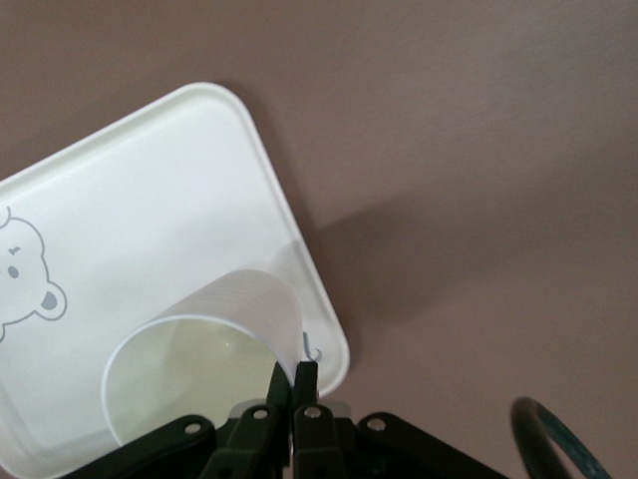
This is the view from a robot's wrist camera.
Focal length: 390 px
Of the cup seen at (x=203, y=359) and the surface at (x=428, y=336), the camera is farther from the surface at (x=428, y=336).
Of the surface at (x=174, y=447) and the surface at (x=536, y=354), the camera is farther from the surface at (x=536, y=354).
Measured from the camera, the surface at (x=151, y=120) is 0.25 meters away.
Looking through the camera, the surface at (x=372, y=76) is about 0.23 meters away.
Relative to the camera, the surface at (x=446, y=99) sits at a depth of 0.23 meters.
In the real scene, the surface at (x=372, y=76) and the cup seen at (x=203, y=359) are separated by 0.19 meters, point to point.
